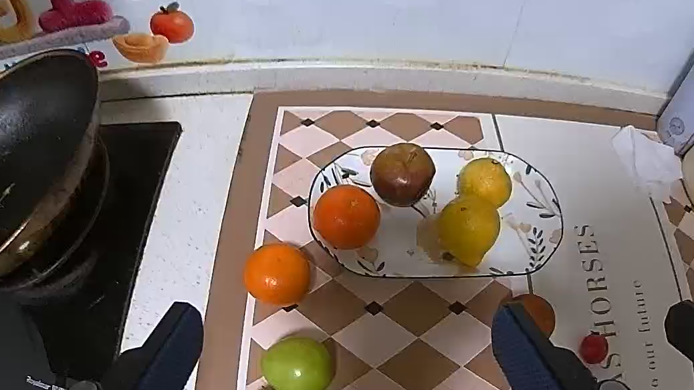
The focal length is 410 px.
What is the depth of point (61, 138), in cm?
41.2
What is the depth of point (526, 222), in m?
0.428
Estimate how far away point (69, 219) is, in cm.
34.2
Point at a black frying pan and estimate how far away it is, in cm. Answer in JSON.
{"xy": [6, 167], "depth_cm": 40.2}
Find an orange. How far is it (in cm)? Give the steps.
Position in the image: (343, 216)
Edges: (316, 202), (376, 231)
Apparent size = √((376 - 316)² + (231 - 202)²) = 67 px
Real size ≈ 6.2 cm
Distance from the camera = focal length × real size / apparent size = 410 × 6.2 / 67 = 37.9 cm
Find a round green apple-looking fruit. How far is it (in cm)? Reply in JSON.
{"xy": [295, 363], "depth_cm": 31.2}
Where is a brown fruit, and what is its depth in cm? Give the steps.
Position in the image: (403, 170)
Edges: (380, 195), (425, 150)
Apparent size = √((425 - 380)² + (195 - 150)²) = 64 px
Real size ≈ 6.6 cm
Distance from the camera = focal length × real size / apparent size = 410 × 6.6 / 64 = 42.3 cm
